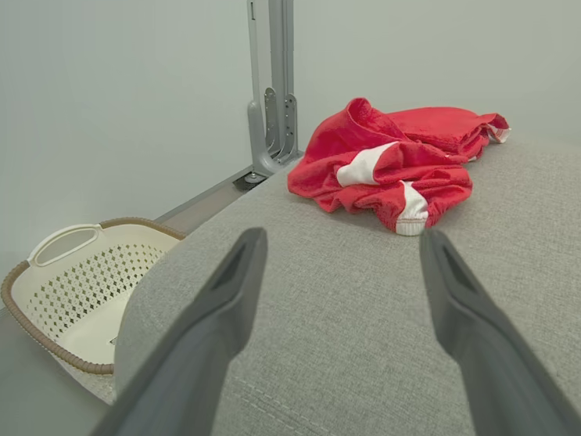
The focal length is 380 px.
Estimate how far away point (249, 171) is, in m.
1.019
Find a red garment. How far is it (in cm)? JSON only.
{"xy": [367, 168], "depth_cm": 29.6}
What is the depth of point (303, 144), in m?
1.093
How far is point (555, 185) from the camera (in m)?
0.381
